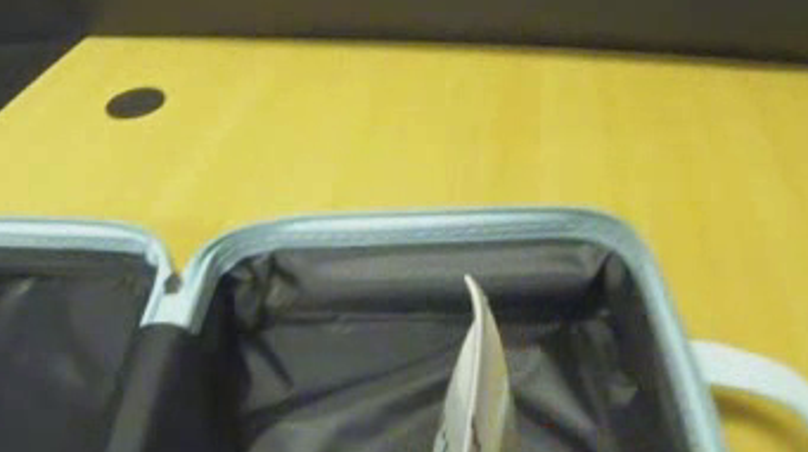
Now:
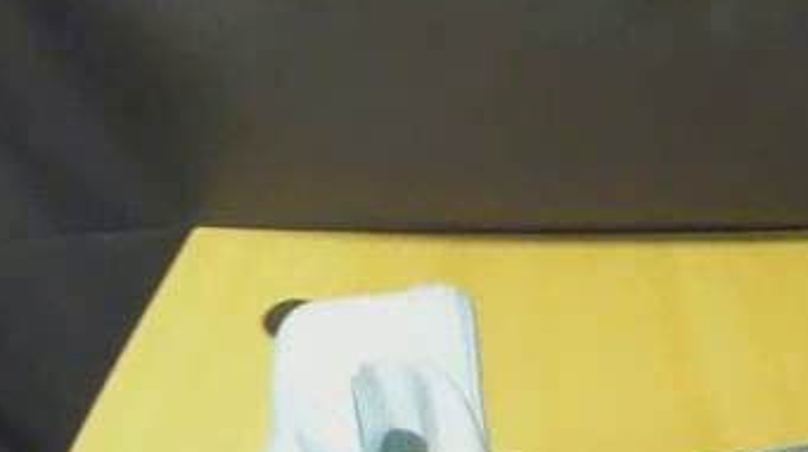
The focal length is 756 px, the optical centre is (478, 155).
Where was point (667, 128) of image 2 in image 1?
out of view
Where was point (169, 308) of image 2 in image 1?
[32, 96]
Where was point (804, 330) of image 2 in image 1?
[655, 141]
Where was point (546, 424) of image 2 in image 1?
[325, 199]
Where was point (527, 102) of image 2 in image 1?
out of view
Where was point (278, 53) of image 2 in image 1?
out of view
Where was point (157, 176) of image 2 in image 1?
out of view
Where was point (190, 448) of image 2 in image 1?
out of view
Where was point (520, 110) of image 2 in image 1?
out of view
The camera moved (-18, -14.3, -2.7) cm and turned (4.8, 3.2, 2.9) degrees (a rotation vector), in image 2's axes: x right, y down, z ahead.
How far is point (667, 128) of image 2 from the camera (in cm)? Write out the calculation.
Match in image 1: out of view, so can't triangulate
Depth by eye ≈ 66.2 cm
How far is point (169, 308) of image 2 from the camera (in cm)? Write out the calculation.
Match in image 1: (32, 96)
Lens distortion: too large to triangulate
Depth by eye ≈ 63.1 cm
